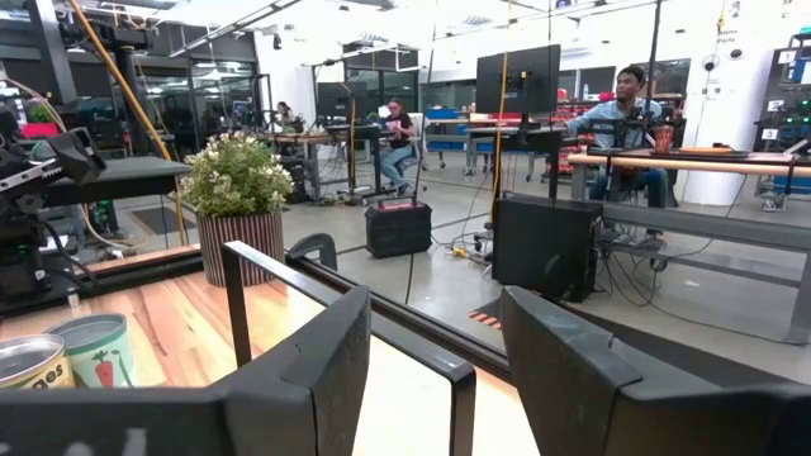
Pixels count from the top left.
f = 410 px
how far to strafe and how far to raise or lower to aim at the teal can at pixel x=94, y=335
Answer in mm.

left: 285 millimetres, then down: 157 millimetres

How far must you still advance to be level with the teal can at pixel x=94, y=335? Answer in mm.

around 209 millimetres

